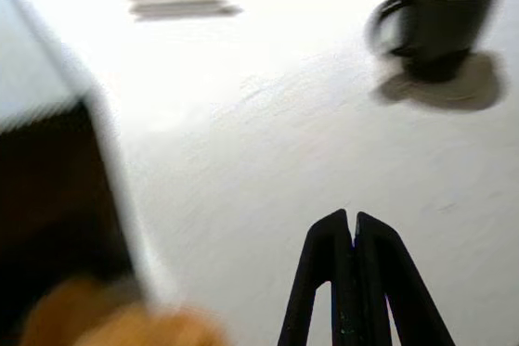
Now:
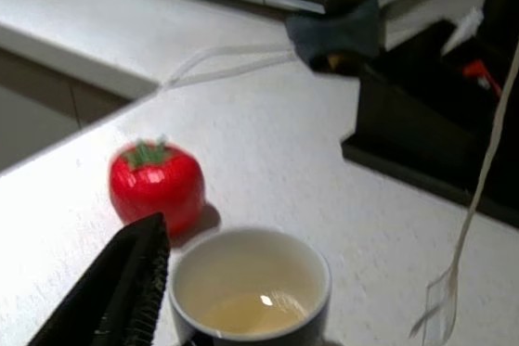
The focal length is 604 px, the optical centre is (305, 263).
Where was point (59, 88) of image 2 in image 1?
out of view
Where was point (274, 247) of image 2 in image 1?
out of view
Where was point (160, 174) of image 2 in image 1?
out of view
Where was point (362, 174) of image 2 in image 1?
out of view
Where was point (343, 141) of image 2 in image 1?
out of view
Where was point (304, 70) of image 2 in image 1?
out of view
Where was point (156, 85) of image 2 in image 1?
out of view
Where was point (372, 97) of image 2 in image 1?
out of view
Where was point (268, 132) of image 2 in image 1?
out of view
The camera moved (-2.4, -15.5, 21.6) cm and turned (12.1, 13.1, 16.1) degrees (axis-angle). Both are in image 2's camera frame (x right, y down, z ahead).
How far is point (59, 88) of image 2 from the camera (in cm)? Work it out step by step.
Same point in image 1: out of view, so can't triangulate
Depth ~ 86.1 cm
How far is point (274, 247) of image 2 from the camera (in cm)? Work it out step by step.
Same point in image 1: out of view, so can't triangulate
Depth ~ 37.3 cm
